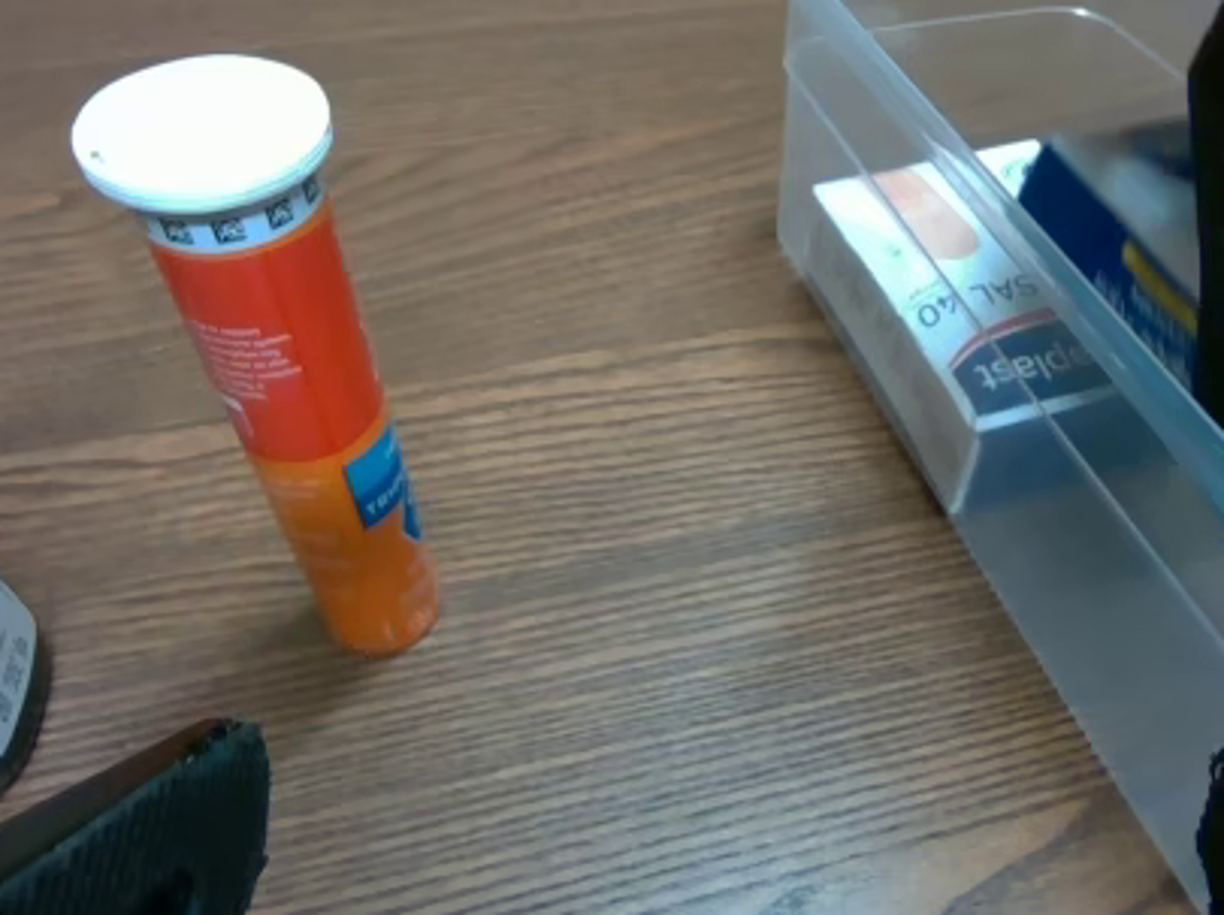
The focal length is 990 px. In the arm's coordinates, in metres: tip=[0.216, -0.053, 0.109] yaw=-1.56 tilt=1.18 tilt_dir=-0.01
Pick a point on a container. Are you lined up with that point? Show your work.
Container: pixel (200, 137)
Where the gripper would land, going straight down: below the image
Offset right in the image ≈ -0.074 m
Offset up in the image ≈ 0.080 m
Image right, in the arm's axes = (cos(yaw), sin(yaw)) = (cos(-1.56), sin(-1.56)) = (0.011, -1.000)
Image up, in the arm's axes = (-sin(yaw), cos(yaw)) = (1.000, 0.011)
Move = offset right · image right + offset up · image up = -0.074 · (0.011, -1.000) + 0.080 · (1.000, 0.011) = (0.079, 0.075) m
Goal = tip + move = (0.216, -0.053) + (0.079, 0.075) = (0.295, 0.022) m
Distance to move = √(0.079² + 0.075²) = 0.109 m
Lined up (within 0.02 m)? 0.109 ≥ 0.02, so no
